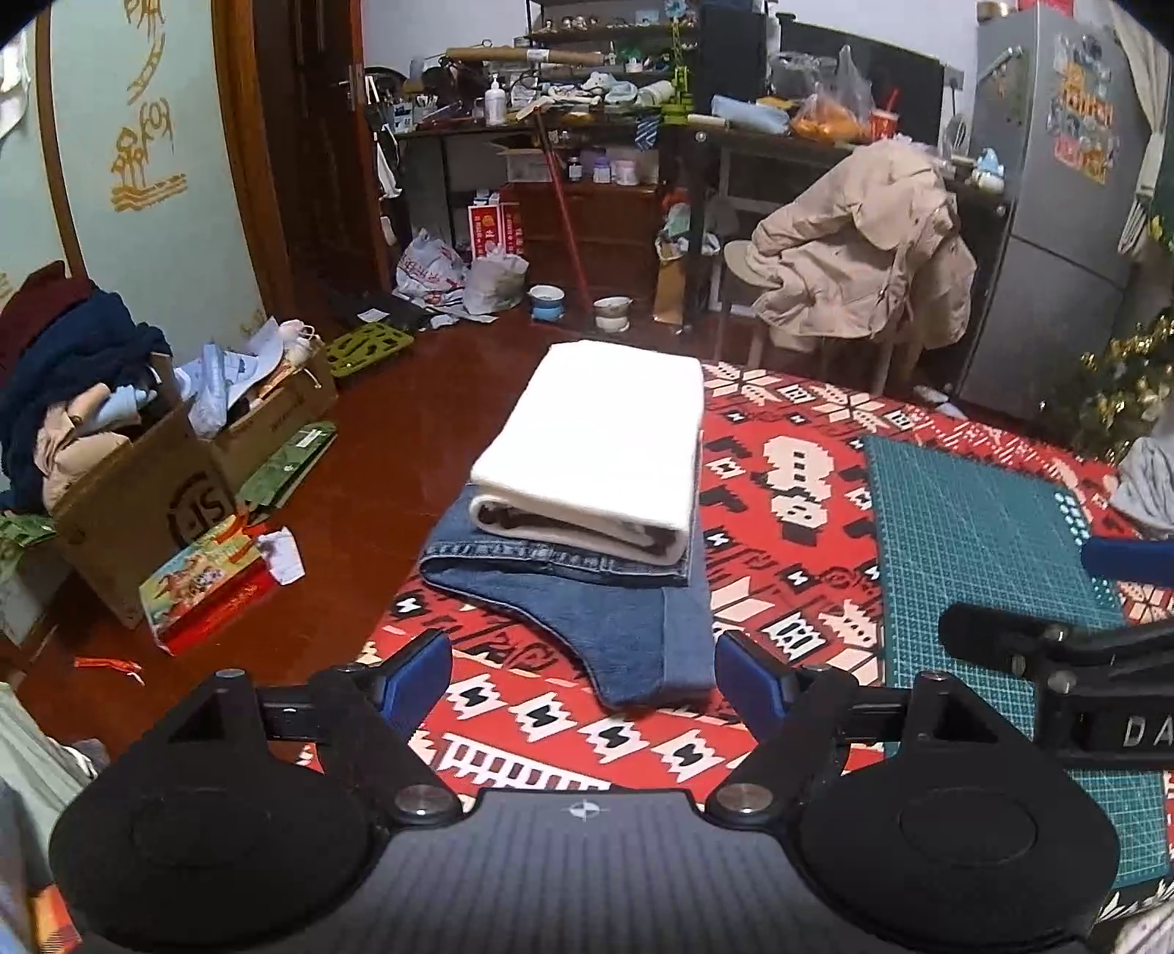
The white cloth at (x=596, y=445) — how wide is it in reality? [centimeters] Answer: The white cloth at (x=596, y=445): about 13.5 centimeters.
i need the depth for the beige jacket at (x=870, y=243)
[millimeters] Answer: I'd say 918 millimeters.
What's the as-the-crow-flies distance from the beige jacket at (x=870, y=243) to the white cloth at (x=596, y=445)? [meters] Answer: It comes to 0.949 meters.
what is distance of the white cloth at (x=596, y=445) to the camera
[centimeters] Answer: Close to 36.9 centimeters.
